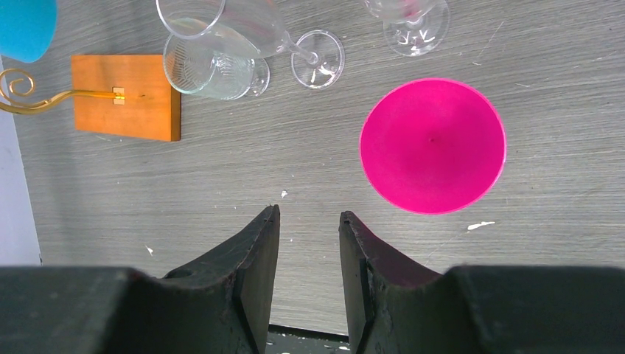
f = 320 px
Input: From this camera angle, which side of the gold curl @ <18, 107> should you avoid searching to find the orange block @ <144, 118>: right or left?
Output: left
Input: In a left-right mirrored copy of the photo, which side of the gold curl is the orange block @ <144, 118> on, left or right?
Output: left
